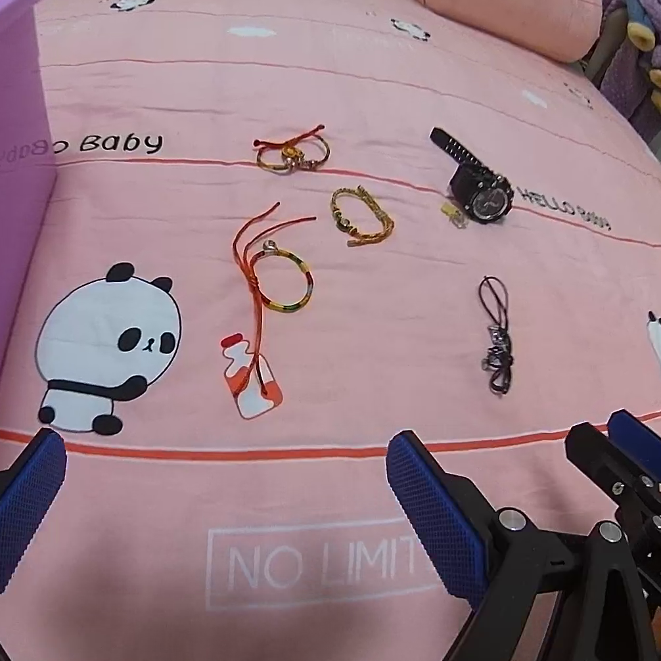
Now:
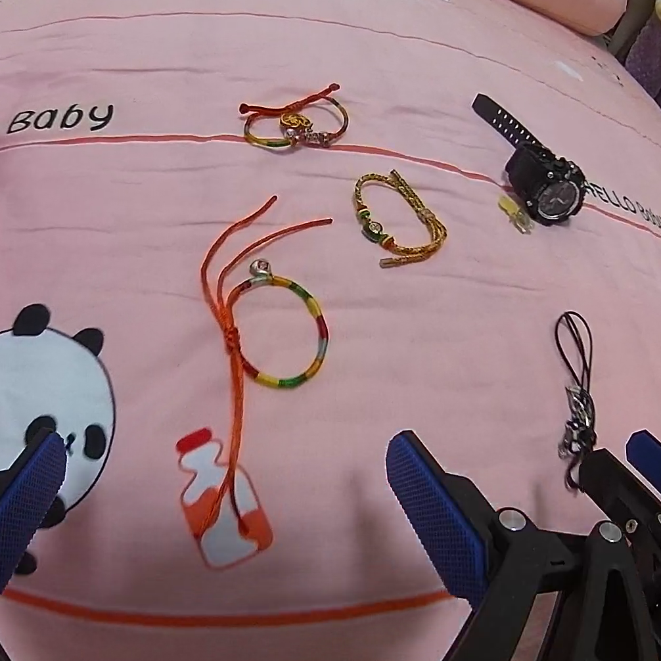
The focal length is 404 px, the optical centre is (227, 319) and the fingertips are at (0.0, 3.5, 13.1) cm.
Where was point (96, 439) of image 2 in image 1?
[169, 341]
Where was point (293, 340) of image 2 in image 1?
[292, 285]
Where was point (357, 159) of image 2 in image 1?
[335, 178]
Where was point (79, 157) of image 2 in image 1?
[140, 172]
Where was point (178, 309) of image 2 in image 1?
[219, 266]
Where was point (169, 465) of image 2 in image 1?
[216, 354]
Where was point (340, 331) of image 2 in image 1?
[320, 281]
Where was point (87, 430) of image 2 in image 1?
[162, 336]
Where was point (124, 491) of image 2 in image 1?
[186, 371]
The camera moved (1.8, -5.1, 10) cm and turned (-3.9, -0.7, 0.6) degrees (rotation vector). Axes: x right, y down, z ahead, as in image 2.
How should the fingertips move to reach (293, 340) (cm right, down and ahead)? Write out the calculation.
In image 1: (292, 285)
Lens distortion: small
Corrected for the turn = (292, 285) rotated by (3.9, 0.7, -0.6) degrees = (297, 256)
Shift in y = 256 - 340 = -84 px
Pixels from centre = 256 - 319 = -63 px
Depth = (focal length * move down - pixels from centre * move ahead) / shift = (404 * (-5.1) - (-63) * 10) / (-84) = (-2060.4 - (-630)) / (-84) = -1430.4 / (-84) = 17.0 cm
Right of the camera = (x - centre x) * depth / focal length = (293 - 227) * 17.0 / 404 = 2.8 cm
Down from the camera = (y - centre y) * depth / focal length = (340 - 319) * 17.0 / 404 = 0.9 cm
Offset = (right, down, depth) - fingertips = (2.8, 0.9, 17.0) - (0.0, 3.5, 13.1) = (2.8, -2.6, 3.9) cm
Would closing now pinch that exact spot? no
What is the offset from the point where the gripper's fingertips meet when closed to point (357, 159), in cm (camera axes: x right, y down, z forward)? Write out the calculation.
In image 1: (335, 178)
Lens distortion: too large to triangulate
Depth ≈ 22.6 cm
Right of the camera ≈ 8.0 cm
Down from the camera ≈ -9.9 cm
Offset = (right, down, depth) - fingertips = (8.0, -9.9, 22.6) - (0.0, 3.5, 13.1) = (8.0, -13.4, 9.5) cm
Would closing now pinch that exact spot? no
